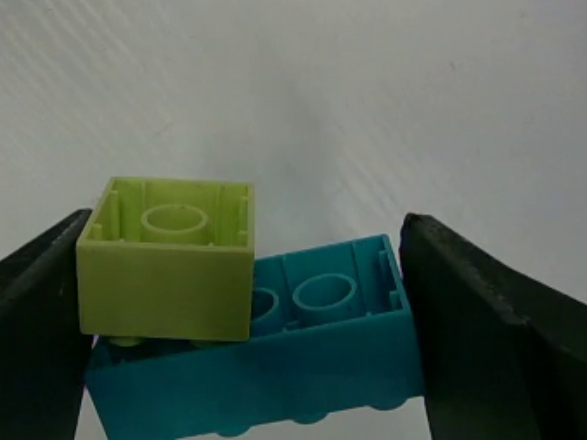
If the frame were rotated by two half-turns, where would the yellow-green brick at <163, 257> sit relative to the teal brick at <310, 369>, right or left?
(A) right
(B) left
Answer: B
If the yellow-green brick at <163, 257> and the teal brick at <310, 369> traded places, would the teal brick at <310, 369> then be on the right or left of the yellow-green brick at <163, 257> in the photo?
(A) right
(B) left
Answer: B
